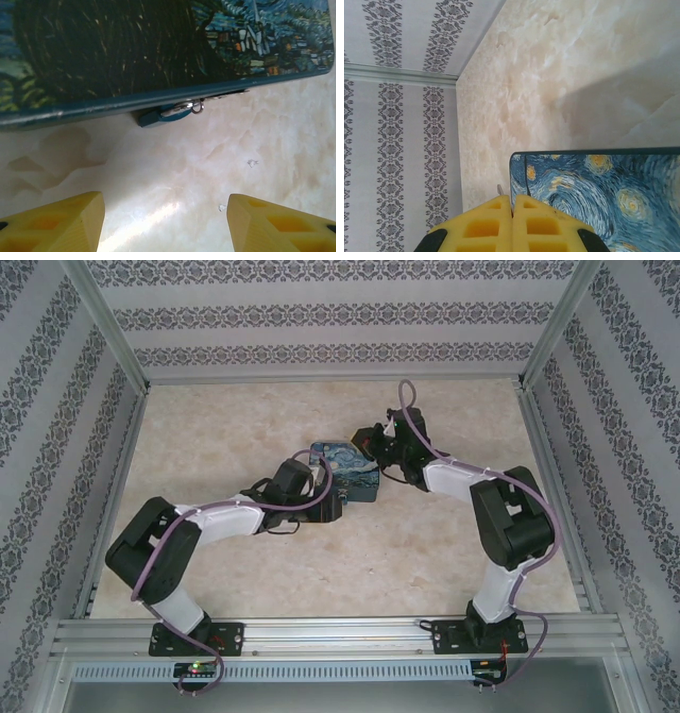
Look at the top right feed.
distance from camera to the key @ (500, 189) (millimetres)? 390 millimetres
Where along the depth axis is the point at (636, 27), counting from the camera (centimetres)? 16.7 centimetres
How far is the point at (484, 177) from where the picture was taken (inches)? 18.8 inches
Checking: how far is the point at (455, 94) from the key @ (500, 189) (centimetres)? 49.2 centimetres
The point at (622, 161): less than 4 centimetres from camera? no
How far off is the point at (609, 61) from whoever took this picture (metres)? 0.189 metres
